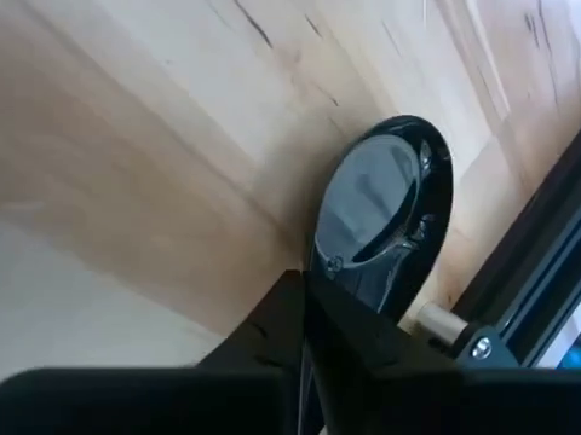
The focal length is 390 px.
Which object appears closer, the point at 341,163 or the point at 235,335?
the point at 235,335

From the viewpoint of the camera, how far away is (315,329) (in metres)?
0.089

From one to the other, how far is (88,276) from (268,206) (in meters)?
0.048

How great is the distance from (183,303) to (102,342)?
2.2 cm

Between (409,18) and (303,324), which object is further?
(409,18)

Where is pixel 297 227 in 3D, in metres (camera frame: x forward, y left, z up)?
(0.113, -0.002, -0.003)

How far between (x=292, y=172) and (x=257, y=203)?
0.013 meters

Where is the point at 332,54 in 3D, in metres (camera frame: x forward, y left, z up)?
(0.103, -0.011, 0.043)

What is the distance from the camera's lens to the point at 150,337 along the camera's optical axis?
0.333 feet

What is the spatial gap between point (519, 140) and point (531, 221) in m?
0.039

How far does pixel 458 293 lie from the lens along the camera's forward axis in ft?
0.539

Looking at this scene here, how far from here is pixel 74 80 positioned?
75 mm

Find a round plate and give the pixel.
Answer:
(387,218)

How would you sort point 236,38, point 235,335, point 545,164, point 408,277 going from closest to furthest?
point 235,335
point 236,38
point 408,277
point 545,164

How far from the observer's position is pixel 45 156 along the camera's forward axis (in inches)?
3.02

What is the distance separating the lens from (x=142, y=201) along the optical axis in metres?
0.089

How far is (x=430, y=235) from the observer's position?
0.435 feet

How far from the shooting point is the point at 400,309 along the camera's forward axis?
137 millimetres
